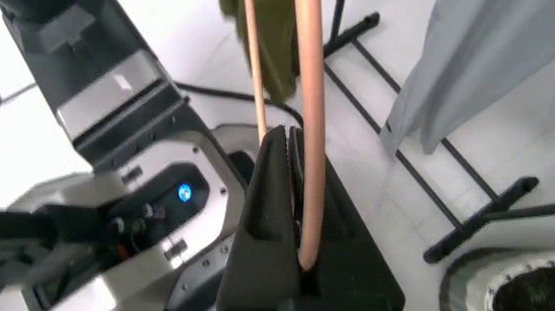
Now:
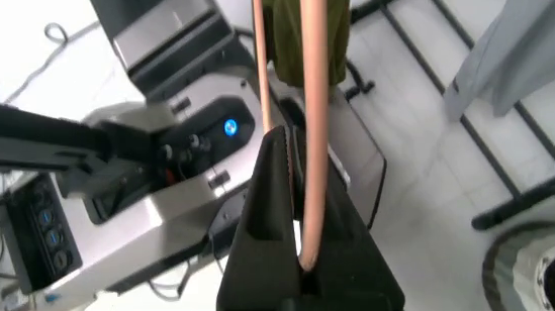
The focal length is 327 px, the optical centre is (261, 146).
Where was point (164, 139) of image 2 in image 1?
[114, 211]
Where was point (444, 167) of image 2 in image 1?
[392, 205]
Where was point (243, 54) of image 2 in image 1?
[193, 119]
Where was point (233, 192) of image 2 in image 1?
[191, 260]
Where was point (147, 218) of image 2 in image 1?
[97, 301]
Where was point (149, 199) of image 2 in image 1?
[99, 279]
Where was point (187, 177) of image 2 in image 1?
[141, 249]
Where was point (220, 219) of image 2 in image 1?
[179, 291]
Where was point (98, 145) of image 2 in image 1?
[40, 232]
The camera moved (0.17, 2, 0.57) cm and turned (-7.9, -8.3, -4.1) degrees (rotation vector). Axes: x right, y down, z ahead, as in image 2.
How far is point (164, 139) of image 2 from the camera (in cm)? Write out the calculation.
In image 1: (114, 211)
Lens distortion: small
With the camera's turn undone = (114, 211) rotated by (7.9, 8.3, 4.1) degrees = (167, 155)
Disparity in y = 155 − 139 = 16 px
Pixels from centre = 155 − 146 = 9 px
Depth = (focal length × move down − pixels from centre × move ahead) / disparity = (327 × 2 − 9 × 0.57) / 16 = (654 − 5.13) / 16 = 648.87 / 16 = 40.6 cm
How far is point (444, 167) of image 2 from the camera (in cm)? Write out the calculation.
In image 1: (392, 205)
Lens distortion: small
With the camera's turn undone = (392, 205) rotated by (7.9, 8.3, 4.1) degrees = (444, 173)
Disparity in y = 173 − 167 = 6 px, too small to triangulate
Estimated depth ≈ 95.2 cm
